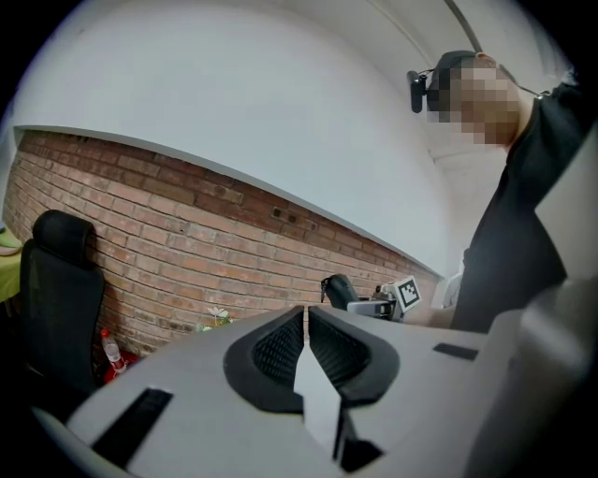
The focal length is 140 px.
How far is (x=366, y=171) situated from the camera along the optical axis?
0.65 metres

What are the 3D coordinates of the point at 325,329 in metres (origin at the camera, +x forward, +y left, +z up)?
(0.085, -0.018, -0.061)

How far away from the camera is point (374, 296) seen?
12.68 inches

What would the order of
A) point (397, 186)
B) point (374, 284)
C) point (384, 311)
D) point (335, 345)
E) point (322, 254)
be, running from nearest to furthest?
point (335, 345), point (384, 311), point (322, 254), point (397, 186), point (374, 284)

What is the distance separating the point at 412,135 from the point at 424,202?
0.68 metres

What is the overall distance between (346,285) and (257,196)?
48.2 centimetres

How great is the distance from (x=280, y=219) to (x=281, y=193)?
0.14 metres

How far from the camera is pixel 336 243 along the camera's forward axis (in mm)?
765

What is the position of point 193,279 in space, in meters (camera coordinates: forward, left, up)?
(0.471, 0.417, -0.159)

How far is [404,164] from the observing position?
85.4 centimetres

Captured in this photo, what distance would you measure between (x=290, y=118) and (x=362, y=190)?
1.492ft

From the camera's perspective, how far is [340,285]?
0.29 meters

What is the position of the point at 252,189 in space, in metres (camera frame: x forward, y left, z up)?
(0.556, 0.195, 0.207)

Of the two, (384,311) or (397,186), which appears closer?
(384,311)

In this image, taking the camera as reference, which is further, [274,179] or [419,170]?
[419,170]

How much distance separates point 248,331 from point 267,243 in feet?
1.78

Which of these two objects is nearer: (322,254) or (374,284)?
(322,254)

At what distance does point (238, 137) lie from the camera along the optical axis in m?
0.38

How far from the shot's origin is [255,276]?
0.58 metres

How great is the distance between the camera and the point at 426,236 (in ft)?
3.59

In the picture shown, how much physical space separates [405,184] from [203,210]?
1240 millimetres

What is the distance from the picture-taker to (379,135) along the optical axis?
0.71m

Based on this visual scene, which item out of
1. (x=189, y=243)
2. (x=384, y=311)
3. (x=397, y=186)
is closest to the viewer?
(x=384, y=311)
